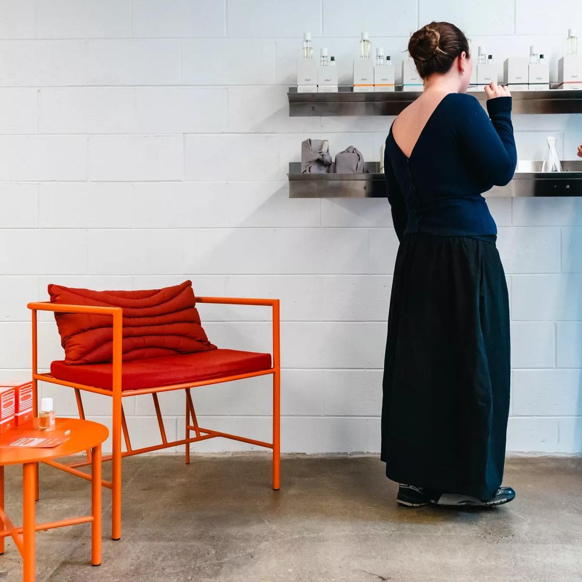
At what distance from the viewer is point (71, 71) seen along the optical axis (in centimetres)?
305

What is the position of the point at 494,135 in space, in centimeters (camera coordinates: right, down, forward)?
(65, -50, 217)

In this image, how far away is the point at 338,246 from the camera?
3073 millimetres

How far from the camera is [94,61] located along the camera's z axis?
305 cm

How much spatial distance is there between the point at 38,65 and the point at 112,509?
1984 millimetres

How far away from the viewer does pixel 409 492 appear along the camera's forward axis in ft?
7.87

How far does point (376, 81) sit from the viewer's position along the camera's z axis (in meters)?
2.85

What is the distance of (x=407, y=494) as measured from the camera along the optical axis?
2.40 meters

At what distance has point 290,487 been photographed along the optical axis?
2650mm

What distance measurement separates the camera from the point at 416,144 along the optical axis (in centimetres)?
223

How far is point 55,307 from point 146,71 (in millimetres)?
1296

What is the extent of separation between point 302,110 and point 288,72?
197 mm

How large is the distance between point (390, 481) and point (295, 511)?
1.58ft

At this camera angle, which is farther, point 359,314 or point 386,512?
point 359,314

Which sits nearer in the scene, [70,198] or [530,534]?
[530,534]

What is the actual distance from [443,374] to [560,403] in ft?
3.64

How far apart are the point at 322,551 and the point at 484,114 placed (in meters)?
1.44

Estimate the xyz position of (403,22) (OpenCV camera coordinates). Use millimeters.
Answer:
(501, -1197, 3011)

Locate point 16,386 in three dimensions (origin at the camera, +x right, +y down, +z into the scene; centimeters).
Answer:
(-78, 27, 199)

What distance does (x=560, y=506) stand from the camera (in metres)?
2.41

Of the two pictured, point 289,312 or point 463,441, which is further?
point 289,312
